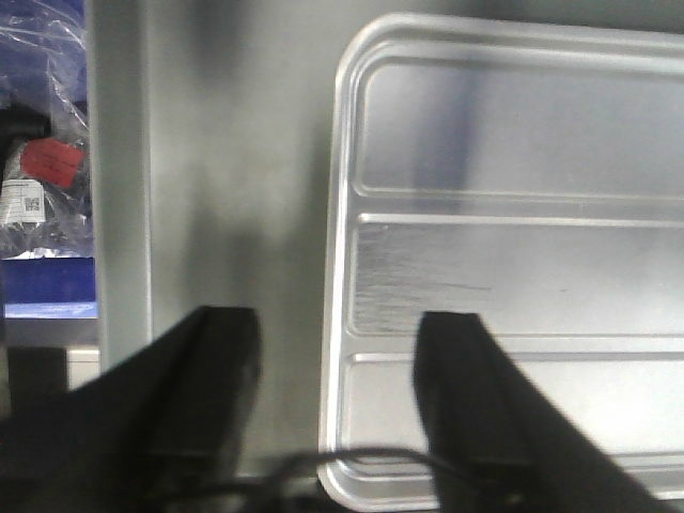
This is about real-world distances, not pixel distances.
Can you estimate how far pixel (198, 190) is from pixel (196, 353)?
~77 mm
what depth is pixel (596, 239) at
~172 mm
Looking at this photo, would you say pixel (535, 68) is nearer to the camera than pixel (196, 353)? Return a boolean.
false
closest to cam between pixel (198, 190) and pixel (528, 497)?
pixel (528, 497)
